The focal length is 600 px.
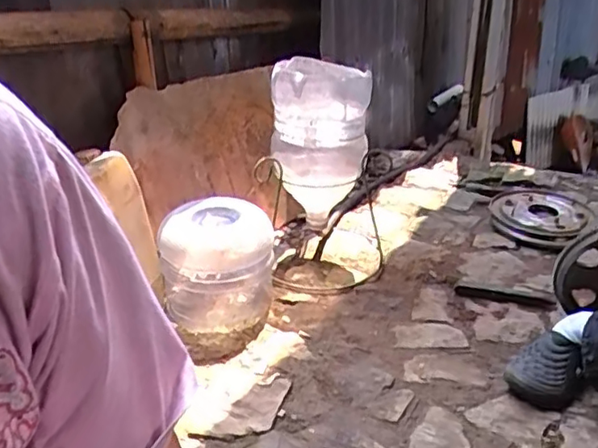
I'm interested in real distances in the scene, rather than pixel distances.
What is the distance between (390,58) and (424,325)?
0.90m

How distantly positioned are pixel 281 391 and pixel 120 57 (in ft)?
2.69

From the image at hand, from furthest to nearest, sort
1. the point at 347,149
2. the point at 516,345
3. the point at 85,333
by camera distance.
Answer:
the point at 347,149 → the point at 516,345 → the point at 85,333

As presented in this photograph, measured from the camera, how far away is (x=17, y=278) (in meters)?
0.24

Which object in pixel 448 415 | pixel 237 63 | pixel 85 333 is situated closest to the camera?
pixel 85 333

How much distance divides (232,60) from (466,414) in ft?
3.71

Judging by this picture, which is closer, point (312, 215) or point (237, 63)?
point (312, 215)

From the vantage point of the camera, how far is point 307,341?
1337 millimetres

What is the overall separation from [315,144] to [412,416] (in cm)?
61.3

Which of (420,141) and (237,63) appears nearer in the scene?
(237,63)

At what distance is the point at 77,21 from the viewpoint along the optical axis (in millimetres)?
1226

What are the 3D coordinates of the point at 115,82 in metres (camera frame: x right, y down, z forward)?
(-0.421, -0.325, 1.380)

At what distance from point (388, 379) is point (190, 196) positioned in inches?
26.37

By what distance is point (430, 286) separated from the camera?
5.071 ft

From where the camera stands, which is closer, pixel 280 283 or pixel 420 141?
pixel 280 283

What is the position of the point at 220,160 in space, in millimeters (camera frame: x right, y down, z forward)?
(-210, -171, 1614)

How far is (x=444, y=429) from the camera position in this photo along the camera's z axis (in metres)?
1.12

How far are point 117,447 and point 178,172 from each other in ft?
4.16

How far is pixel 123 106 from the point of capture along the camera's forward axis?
1377 mm

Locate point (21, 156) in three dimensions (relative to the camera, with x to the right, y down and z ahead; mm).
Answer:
(-117, -28, 252)

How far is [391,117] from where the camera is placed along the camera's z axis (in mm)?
2116

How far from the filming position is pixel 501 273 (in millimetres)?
1589

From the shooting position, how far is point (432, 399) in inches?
47.00
